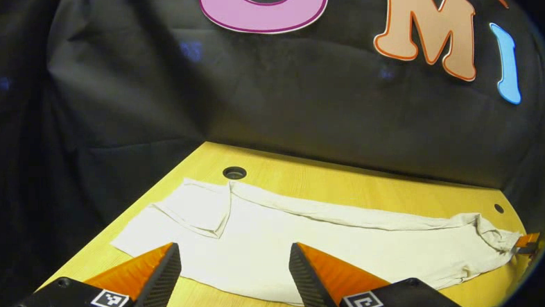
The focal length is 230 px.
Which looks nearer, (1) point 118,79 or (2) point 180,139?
(1) point 118,79

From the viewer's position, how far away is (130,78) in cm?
43.6

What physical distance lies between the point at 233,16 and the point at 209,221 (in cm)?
44.9

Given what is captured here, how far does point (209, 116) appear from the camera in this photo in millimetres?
529

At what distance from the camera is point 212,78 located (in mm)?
465

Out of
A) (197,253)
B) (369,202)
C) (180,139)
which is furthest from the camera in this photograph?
(180,139)

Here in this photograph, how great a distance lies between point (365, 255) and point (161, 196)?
39.7 cm

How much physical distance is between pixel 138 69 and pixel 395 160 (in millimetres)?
691

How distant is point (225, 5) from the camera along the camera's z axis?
1.155 ft

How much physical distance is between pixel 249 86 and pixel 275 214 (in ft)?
1.010

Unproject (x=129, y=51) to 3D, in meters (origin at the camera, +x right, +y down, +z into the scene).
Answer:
(-0.335, -0.285, 0.402)

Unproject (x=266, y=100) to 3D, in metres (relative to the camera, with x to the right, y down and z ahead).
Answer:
(-0.011, -0.134, 0.481)

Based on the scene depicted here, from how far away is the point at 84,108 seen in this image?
41.7 cm

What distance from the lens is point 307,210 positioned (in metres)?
0.389

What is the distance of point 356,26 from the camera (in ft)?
1.145

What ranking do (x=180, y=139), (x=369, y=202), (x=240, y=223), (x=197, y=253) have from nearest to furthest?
(x=197, y=253) → (x=240, y=223) → (x=369, y=202) → (x=180, y=139)

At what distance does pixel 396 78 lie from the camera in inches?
15.58

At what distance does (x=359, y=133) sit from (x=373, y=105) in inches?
3.12

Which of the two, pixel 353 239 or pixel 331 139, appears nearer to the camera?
pixel 353 239

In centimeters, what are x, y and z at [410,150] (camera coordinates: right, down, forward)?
(35.3, -0.9, 48.5)

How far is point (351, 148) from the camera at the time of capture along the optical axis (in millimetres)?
516

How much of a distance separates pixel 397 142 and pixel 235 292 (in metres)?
0.487

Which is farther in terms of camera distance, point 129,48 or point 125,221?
point 129,48
